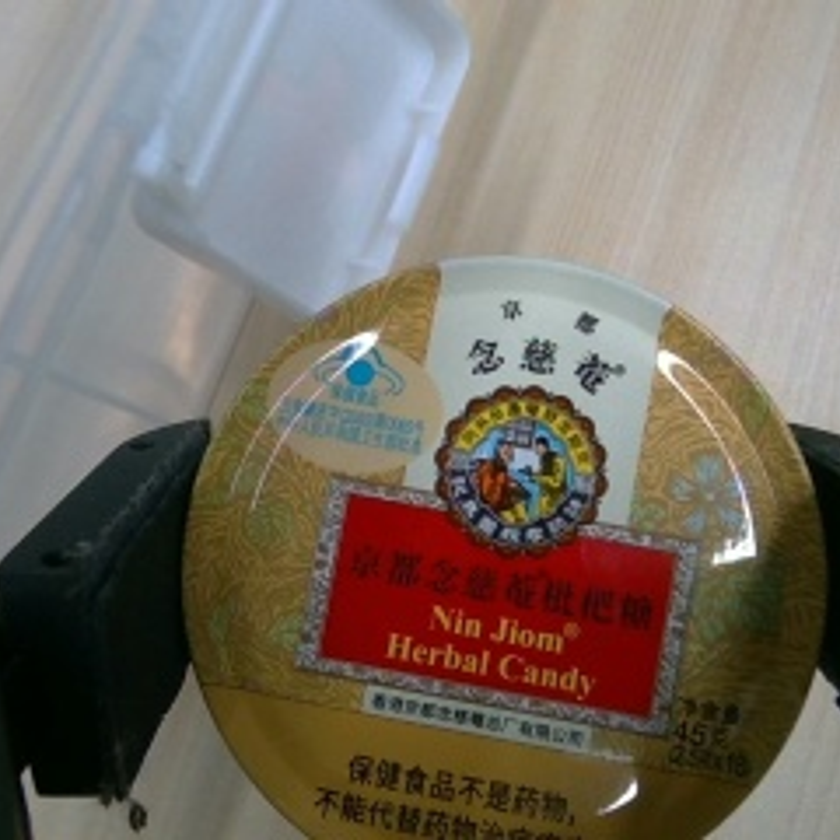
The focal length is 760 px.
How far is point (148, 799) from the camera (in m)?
0.185
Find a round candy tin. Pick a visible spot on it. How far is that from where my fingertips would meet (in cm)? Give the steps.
Where the fingertips would meet: pixel (485, 470), depth ≈ 11.4 cm
Round candy tin: pixel (505, 579), depth ≈ 7.7 cm
Forward = object depth - fingertip depth = 7.7 - 11.4 = -3.7 cm
Right of the fingertips ≈ -0.1 cm
Down from the fingertips ≈ 0.9 cm
Distance = √(forward² + right² + down²) = √((-3.7)² + (-0.1)² + 0.9²) = 3.8 cm
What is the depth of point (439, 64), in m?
0.160
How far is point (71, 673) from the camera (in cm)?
6.6
